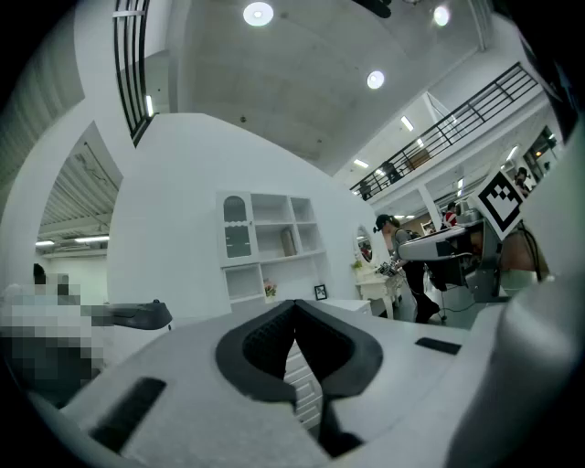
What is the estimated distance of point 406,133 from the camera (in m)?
4.207

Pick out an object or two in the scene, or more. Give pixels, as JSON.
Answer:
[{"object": "desk drawers", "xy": [302, 374]}]

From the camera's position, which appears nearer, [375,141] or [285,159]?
[285,159]

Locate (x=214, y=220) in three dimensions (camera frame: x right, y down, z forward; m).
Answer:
(-0.751, -0.118, 1.224)

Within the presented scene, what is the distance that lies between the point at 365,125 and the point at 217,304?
682.1cm

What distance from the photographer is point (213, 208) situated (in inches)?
49.51

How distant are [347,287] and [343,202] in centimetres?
141.4

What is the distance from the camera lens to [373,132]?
4391 mm

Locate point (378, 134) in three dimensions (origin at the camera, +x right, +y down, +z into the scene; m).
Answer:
(3.575, -4.067, 4.435)

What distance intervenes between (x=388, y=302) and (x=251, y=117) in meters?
5.898

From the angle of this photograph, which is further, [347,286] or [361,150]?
[361,150]

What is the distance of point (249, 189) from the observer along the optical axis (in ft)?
5.001

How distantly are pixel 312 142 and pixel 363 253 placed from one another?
5.087 m

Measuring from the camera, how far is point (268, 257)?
1.356 m

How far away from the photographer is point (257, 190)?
156.5 centimetres

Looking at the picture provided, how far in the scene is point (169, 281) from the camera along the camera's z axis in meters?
0.881

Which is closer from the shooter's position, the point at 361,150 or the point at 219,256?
the point at 219,256

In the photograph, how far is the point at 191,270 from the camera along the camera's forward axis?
0.998 meters
